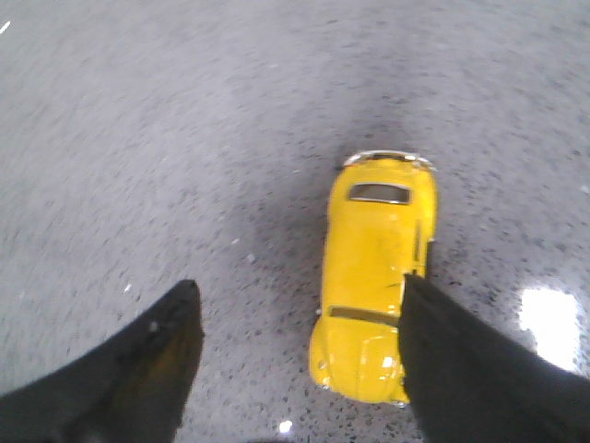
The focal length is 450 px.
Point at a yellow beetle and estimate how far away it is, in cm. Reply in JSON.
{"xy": [382, 209], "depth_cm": 17.5}
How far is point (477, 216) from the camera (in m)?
0.203
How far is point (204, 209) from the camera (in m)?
0.239
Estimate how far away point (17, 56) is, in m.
0.290
